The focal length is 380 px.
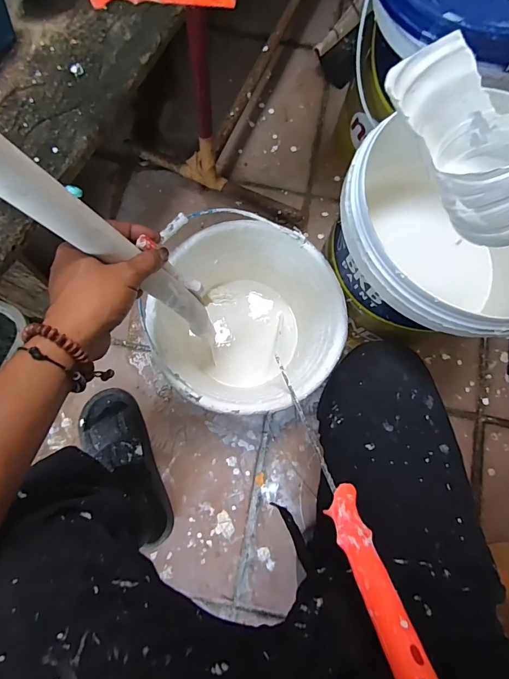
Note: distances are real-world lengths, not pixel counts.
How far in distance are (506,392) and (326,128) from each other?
67.1cm

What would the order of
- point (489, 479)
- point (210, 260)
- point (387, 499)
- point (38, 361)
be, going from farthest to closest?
point (489, 479), point (210, 260), point (387, 499), point (38, 361)

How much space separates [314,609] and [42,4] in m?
0.81

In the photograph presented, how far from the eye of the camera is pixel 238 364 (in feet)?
2.40

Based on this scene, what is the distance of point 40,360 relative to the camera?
0.868 ft

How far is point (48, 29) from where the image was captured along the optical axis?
48.1 cm

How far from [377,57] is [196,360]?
23.01 inches

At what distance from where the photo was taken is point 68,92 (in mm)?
495

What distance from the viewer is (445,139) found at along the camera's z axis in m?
0.37

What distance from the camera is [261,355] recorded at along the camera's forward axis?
73.7 cm

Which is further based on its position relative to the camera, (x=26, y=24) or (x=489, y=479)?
(x=489, y=479)

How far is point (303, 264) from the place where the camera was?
0.63m

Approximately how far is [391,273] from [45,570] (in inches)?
16.33

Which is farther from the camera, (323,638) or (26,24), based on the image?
(26,24)

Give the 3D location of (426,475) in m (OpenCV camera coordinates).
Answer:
(0.199, 0.157, 0.470)

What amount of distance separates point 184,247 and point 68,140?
0.699 ft

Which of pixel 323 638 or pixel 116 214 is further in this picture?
pixel 116 214

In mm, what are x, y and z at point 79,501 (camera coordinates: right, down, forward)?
(-139, 128, 307)

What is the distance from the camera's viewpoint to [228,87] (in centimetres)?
86.9

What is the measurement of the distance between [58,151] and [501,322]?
592mm

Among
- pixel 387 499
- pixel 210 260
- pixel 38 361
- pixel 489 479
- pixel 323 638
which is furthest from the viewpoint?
pixel 489 479

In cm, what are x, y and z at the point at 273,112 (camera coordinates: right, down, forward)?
(4.4, -52.5, 86.2)

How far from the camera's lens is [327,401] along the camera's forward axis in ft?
1.91
